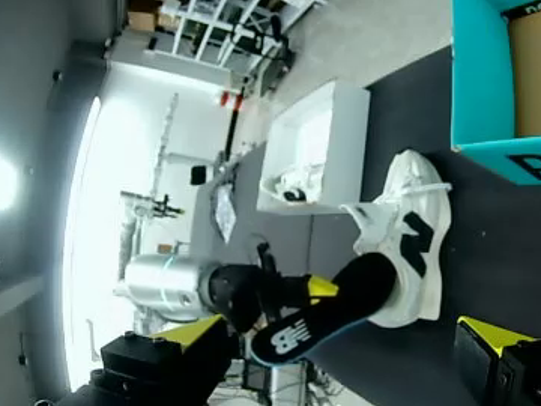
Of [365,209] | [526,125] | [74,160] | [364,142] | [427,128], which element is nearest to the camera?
[526,125]

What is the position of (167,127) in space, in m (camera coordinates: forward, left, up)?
(4.125, 1.439, 1.014)

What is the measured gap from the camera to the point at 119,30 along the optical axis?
4.479 m

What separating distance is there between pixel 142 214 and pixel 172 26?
369.8 cm

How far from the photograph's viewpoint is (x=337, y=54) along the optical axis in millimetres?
2581

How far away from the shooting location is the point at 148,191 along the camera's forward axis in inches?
185.30

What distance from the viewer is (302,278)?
0.436 metres

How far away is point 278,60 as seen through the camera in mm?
3594

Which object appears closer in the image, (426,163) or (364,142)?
(426,163)

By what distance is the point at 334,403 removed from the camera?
1.783m

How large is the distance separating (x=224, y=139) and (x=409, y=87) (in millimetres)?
4800

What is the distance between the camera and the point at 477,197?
0.393 m

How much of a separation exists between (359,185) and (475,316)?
1.248ft

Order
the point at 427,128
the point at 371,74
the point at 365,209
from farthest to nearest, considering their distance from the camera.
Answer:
the point at 371,74
the point at 427,128
the point at 365,209

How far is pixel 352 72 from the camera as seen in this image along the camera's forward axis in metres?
2.293

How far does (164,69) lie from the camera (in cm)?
478.3

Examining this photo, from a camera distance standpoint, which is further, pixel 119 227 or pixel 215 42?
pixel 215 42

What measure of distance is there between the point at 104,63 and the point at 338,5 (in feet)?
12.723

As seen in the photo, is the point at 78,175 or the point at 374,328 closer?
the point at 374,328

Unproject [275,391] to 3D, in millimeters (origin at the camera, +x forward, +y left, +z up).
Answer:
(1919, 26, -1282)

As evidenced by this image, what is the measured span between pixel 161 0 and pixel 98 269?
4.070 m

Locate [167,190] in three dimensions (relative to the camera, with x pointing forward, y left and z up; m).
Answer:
(4.808, 1.622, 0.201)

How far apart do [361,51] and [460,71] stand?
7.326 feet
